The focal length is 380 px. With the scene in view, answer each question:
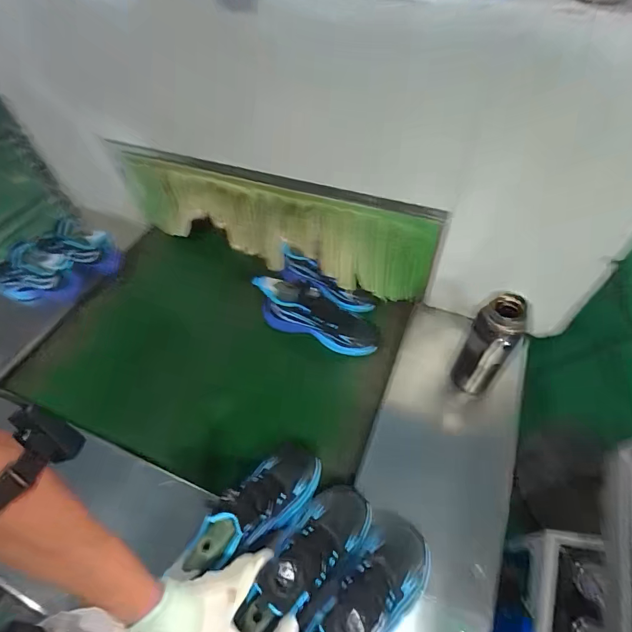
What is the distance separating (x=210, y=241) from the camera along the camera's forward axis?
3.164 ft

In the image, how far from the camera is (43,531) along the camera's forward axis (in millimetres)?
339

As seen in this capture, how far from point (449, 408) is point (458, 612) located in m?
0.357

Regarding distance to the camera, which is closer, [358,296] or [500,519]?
[500,519]

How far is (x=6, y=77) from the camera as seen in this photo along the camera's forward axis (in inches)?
33.68

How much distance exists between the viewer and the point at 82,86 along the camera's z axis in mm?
811

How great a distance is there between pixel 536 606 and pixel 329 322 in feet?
1.980

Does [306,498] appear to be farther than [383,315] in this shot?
No

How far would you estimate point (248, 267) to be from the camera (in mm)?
969

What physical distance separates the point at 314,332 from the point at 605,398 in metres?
0.828

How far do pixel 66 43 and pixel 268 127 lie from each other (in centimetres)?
42.6

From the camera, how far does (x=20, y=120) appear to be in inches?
36.30

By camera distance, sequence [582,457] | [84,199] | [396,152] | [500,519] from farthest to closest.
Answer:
[582,457] → [84,199] → [396,152] → [500,519]

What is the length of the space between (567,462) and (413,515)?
36.27 inches

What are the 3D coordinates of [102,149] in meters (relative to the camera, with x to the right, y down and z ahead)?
(-0.505, -0.394, 0.892)

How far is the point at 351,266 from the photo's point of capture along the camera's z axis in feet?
2.778

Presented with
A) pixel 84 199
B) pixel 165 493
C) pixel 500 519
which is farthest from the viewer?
pixel 84 199

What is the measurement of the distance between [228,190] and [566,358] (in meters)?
0.956

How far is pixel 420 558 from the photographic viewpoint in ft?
1.728

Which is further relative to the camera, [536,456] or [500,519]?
[536,456]

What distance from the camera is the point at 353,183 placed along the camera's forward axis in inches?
34.85

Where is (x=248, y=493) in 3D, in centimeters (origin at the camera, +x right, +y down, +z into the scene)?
(-10.4, 27.2, 58.0)

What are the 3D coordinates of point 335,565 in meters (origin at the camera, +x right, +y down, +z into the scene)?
(0.027, 0.339, 0.515)
